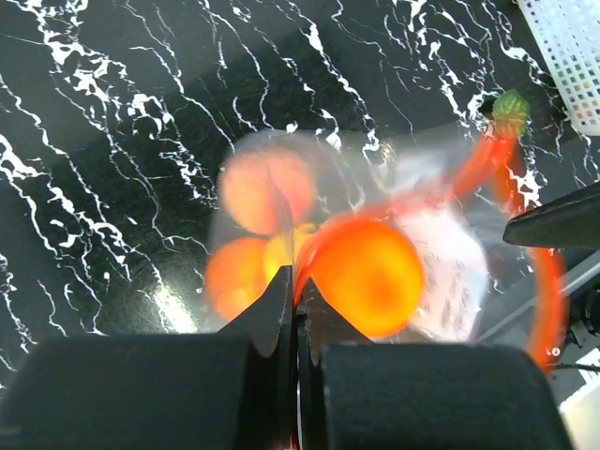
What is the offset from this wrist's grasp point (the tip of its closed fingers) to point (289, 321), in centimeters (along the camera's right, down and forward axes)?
(-0.1, 0.3, -6.1)

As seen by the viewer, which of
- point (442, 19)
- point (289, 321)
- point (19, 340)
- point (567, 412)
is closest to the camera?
point (289, 321)

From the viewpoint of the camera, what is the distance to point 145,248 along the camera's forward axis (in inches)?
14.32

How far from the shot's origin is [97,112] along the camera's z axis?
0.353 m

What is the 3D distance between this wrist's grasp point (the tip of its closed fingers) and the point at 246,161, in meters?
0.250

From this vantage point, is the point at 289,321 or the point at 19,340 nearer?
the point at 289,321

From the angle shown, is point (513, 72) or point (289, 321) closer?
point (289, 321)

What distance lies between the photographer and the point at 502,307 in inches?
17.05

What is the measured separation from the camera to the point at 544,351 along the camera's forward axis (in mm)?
432

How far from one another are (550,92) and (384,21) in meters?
0.221

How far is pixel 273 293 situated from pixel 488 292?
39.9 cm

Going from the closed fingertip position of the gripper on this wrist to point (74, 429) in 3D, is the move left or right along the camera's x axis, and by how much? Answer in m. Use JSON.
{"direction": "left", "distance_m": 0.016}

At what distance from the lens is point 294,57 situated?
0.382 m

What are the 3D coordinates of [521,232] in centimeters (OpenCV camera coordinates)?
(8.8, 0.2, 14.5)

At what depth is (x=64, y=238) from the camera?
351 millimetres

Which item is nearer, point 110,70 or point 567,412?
point 110,70

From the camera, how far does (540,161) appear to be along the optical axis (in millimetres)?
434

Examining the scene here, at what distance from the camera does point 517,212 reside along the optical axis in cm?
43.1

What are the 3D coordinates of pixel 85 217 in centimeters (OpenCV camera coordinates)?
(-21.0, -1.1, 35.4)

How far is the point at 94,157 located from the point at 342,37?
28.4 centimetres

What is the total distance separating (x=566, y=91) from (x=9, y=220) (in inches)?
23.93

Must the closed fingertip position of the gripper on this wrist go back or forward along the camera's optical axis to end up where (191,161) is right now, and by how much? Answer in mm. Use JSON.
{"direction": "forward", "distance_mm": 219}

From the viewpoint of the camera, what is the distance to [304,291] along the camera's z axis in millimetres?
112

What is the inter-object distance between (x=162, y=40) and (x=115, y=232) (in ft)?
0.645

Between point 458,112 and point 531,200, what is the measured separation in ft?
0.453

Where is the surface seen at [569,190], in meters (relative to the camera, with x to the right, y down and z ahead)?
(0.328, -0.046, 0.442)

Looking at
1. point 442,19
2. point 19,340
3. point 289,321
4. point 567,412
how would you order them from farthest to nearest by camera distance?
1. point 567,412
2. point 442,19
3. point 19,340
4. point 289,321
